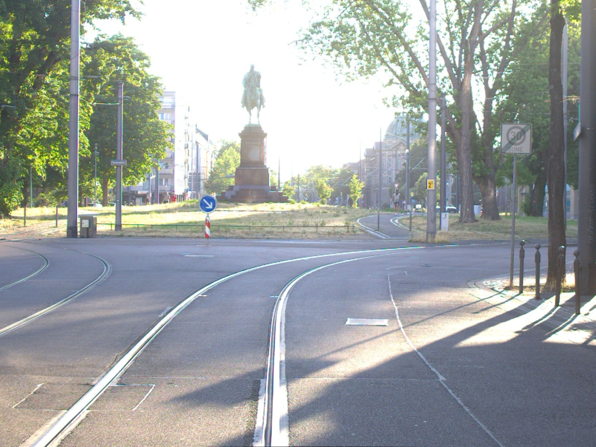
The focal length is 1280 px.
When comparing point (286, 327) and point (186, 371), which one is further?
point (286, 327)

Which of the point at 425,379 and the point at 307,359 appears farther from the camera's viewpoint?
the point at 307,359

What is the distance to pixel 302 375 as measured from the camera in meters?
11.6

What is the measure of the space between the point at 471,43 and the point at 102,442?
66848 millimetres

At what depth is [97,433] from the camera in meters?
8.54

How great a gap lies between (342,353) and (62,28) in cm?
5043

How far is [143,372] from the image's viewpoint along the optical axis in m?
11.7

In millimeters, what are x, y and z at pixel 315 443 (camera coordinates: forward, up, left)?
(8296, -1418, -116)

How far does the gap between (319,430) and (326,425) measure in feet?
0.77

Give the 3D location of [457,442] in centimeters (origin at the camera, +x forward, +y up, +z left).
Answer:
(830, -141, -104)

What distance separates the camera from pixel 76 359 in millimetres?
12383

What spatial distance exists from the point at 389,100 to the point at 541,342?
5771 centimetres

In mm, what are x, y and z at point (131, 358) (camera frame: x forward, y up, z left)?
(12619, -1328, 1646)

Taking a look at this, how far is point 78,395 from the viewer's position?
10.3 m

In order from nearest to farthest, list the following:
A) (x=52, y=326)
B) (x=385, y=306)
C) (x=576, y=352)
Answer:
1. (x=576, y=352)
2. (x=52, y=326)
3. (x=385, y=306)

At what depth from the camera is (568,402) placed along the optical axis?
1026 cm

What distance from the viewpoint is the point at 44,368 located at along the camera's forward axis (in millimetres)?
11733

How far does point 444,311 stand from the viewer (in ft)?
62.4

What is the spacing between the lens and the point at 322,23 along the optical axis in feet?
189

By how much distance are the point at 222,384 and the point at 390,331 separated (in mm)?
5055

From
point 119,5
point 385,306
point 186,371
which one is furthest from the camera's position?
point 119,5

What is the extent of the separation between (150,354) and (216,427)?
4.27 m

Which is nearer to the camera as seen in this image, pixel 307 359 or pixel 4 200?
pixel 307 359
